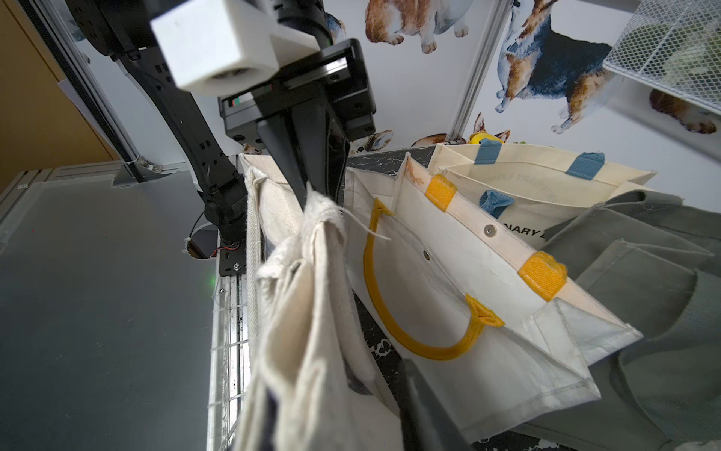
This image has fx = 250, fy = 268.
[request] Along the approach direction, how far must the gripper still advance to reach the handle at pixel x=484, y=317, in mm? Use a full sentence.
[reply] In the pointing direction, the distance still to close between the jaws and the handle at pixel x=484, y=317 is 109 mm.
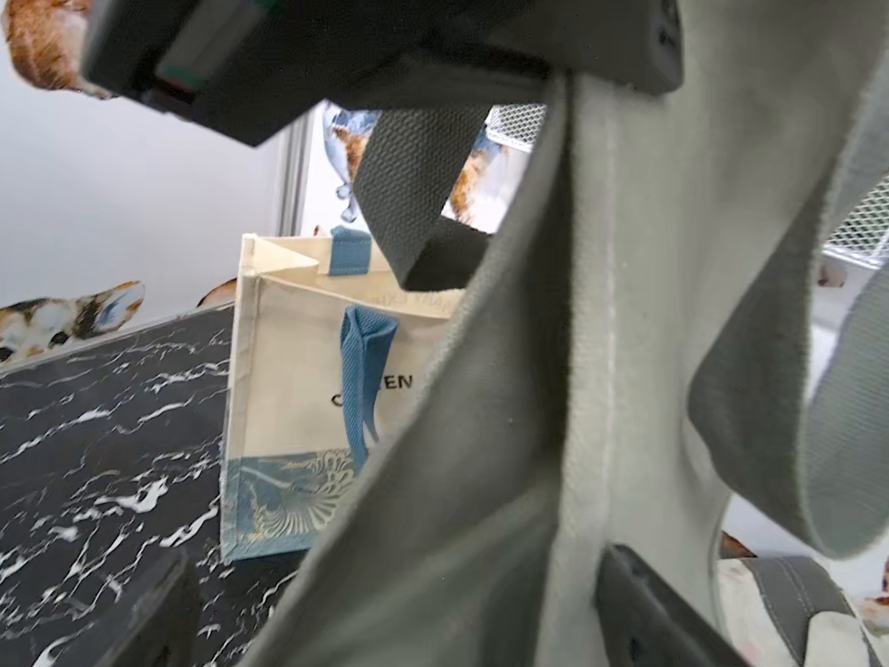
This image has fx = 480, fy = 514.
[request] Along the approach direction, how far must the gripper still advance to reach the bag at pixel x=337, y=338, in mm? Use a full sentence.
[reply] In the pointing direction, the distance still to close between the jaws and the bag at pixel x=337, y=338 is 241 mm.
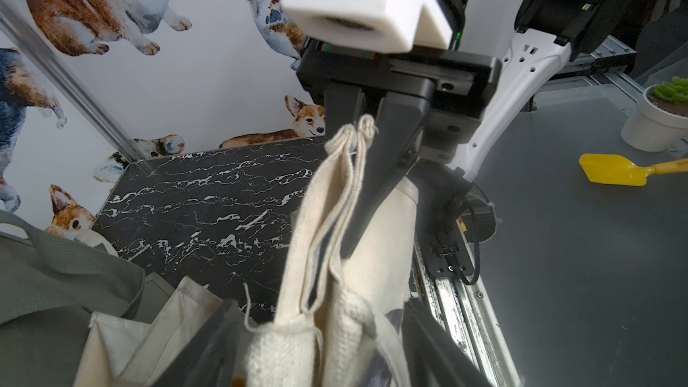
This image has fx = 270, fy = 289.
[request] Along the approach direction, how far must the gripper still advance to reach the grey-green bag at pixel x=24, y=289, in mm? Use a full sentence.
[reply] In the pointing direction, the distance still to close between the jaws and the grey-green bag at pixel x=24, y=289 is 95 mm.
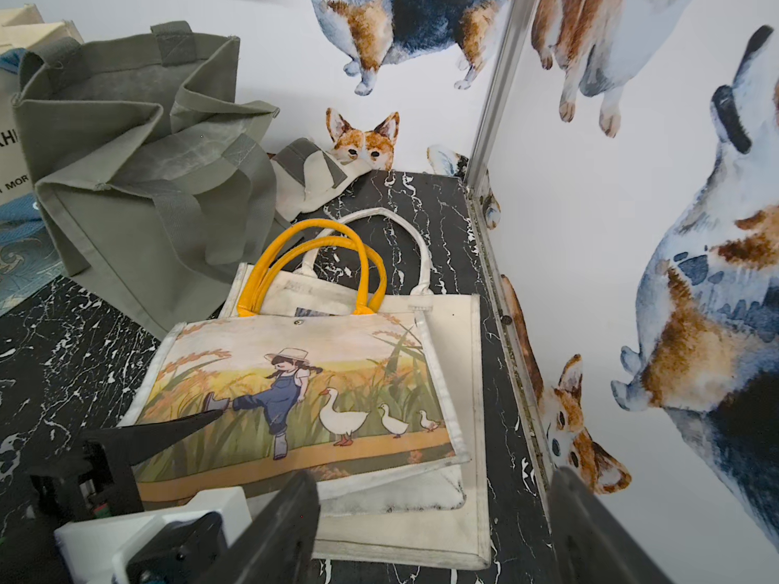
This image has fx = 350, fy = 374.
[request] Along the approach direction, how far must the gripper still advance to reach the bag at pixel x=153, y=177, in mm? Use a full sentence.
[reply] In the pointing direction, the distance still to close between the jaws and the bag at pixel x=153, y=177 is 321 mm.
